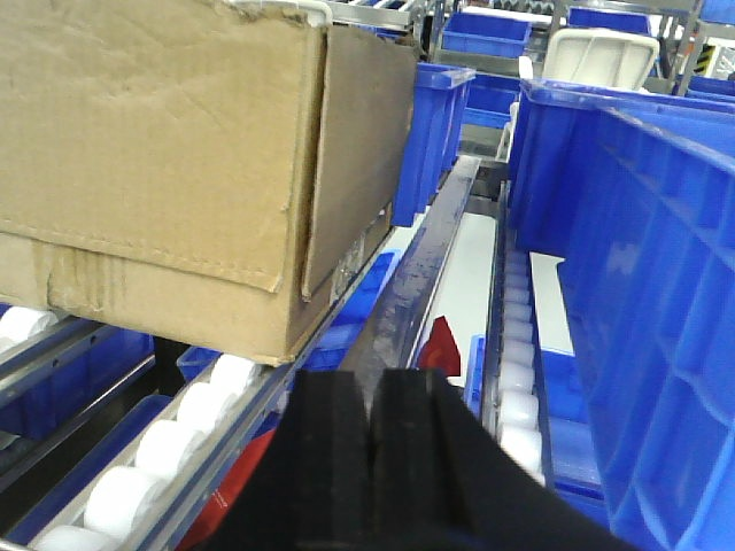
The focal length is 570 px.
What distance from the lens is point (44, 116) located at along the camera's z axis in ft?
1.009

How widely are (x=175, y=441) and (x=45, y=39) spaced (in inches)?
8.45

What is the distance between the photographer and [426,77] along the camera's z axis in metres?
0.573

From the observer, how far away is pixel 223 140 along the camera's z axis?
0.290m

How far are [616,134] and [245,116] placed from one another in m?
0.302

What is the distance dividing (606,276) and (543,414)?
11.2 cm

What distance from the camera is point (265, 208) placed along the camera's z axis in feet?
0.979

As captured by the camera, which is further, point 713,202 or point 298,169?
point 298,169

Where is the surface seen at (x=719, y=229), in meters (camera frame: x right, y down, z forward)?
(0.130, -0.009, 0.211)

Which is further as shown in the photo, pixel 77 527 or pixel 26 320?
pixel 26 320

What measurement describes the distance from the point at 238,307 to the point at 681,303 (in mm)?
224

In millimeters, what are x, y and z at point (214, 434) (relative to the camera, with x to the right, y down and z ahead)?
(-80, 94, 298)

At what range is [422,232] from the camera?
1.820 feet

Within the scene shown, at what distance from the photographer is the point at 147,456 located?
27.7cm

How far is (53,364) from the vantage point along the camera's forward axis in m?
0.357

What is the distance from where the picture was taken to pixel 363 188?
17.25 inches

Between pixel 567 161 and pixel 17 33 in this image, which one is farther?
pixel 567 161

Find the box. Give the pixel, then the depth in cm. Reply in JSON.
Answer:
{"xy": [173, 150], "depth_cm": 29.7}
